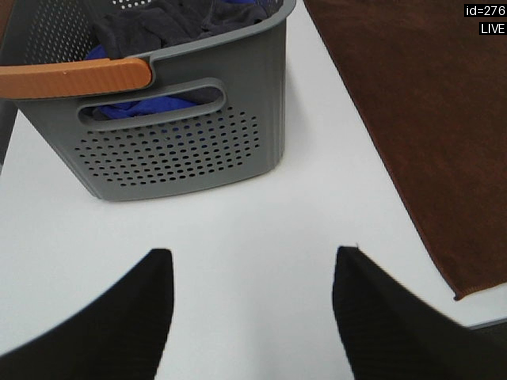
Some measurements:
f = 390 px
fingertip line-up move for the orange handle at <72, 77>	124 mm to the left; 36 mm up
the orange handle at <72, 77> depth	278 mm
